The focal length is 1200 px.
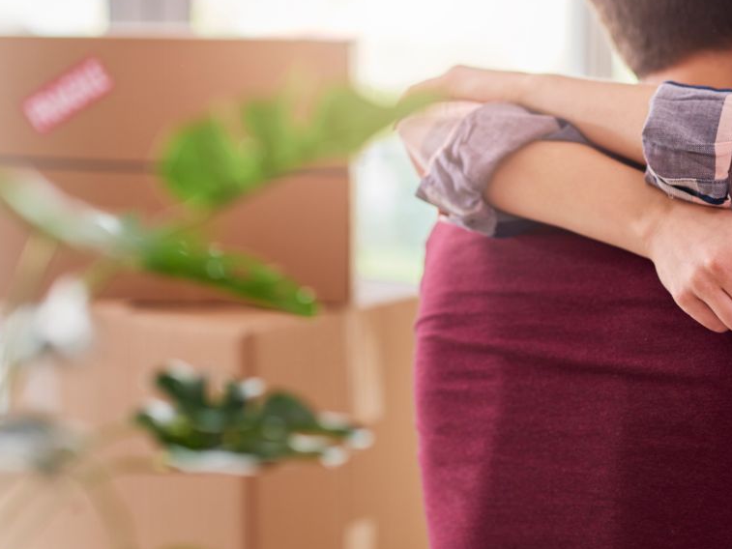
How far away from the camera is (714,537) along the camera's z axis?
806 millimetres

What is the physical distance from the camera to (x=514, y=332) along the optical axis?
2.92 feet

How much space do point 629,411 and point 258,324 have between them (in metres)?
0.70

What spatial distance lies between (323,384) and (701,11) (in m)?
0.73

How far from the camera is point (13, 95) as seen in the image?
5.10 feet

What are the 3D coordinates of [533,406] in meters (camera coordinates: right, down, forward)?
(0.12, 0.10, 0.87)

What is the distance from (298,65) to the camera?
1.45 meters

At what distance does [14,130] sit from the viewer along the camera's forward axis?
1.56 m

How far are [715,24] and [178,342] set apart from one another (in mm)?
744

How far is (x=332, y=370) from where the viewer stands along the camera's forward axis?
1526mm

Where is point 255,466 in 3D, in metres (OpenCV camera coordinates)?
(-0.04, 0.06, 0.42)

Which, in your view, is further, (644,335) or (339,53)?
(339,53)

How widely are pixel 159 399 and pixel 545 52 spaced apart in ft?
5.32

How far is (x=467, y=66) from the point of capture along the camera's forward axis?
0.99m

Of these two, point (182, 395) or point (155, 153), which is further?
point (155, 153)

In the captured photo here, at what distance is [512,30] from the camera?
2.67m

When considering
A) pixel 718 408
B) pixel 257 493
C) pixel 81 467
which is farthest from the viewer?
pixel 257 493

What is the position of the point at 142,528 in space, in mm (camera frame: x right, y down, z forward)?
(-262, 300, 1468)

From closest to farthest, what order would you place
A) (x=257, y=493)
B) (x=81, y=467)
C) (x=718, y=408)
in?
(x=81, y=467)
(x=718, y=408)
(x=257, y=493)

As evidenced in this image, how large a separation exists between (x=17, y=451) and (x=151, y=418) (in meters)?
0.10

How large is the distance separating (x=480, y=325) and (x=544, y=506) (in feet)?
0.48

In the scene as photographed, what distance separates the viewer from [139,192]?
5.01ft
